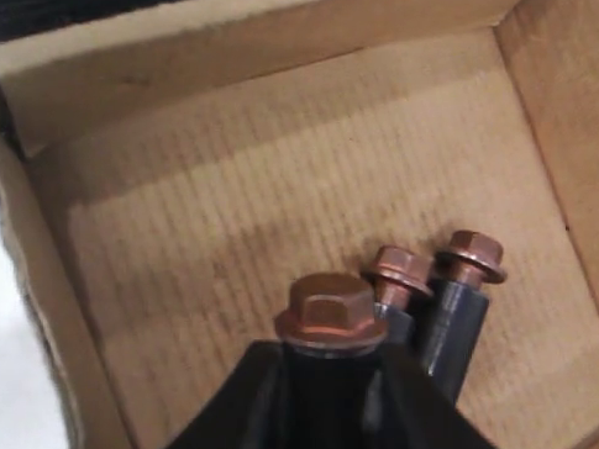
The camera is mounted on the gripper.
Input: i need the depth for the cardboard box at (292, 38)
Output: 14.3 centimetres
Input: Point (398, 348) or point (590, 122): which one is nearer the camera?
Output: Point (398, 348)
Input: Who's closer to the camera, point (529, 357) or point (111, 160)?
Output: Point (111, 160)
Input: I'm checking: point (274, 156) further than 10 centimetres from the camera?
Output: Yep
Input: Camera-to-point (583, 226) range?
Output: 18.7 centimetres
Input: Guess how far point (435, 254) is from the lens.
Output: 16.5 centimetres
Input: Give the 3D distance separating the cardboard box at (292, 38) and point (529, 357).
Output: 11.8 centimetres
